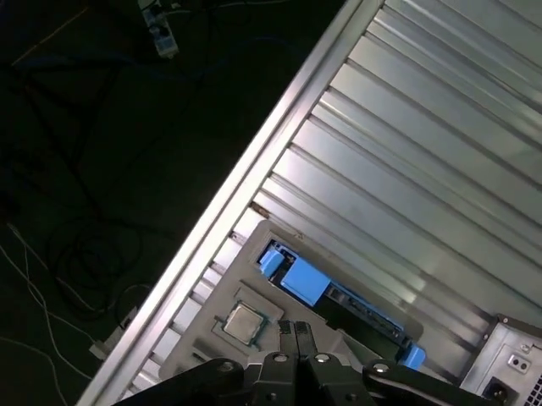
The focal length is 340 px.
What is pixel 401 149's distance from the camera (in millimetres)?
381

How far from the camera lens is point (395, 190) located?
0.379m

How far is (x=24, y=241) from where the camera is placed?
1.157 m

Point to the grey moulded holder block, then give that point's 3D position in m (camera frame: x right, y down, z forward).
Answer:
(212, 291), at (-0.061, 0.089, 0.362)

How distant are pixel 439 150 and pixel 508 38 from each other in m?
0.159

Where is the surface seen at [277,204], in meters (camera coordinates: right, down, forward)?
(0.009, -0.006, 0.377)

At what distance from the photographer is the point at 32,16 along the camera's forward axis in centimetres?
117.7

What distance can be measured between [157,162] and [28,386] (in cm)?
88.8

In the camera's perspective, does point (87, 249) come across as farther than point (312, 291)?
Yes

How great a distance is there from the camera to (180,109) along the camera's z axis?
1.190 m

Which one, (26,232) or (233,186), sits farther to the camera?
(26,232)

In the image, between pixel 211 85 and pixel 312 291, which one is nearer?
pixel 312 291

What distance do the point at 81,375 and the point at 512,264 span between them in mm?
1307

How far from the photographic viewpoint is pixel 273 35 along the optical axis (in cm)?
121.8

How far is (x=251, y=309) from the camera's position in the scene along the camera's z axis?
13.74 inches

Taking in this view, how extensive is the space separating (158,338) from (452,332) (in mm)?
326

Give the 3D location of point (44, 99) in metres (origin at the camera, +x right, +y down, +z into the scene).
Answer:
(-0.800, -0.392, 1.181)

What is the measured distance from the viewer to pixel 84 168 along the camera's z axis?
1166 millimetres

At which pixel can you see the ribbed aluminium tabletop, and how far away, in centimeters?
(423, 169), 38.1 centimeters

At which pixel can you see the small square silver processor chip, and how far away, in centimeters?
(245,324), 34.8 centimeters
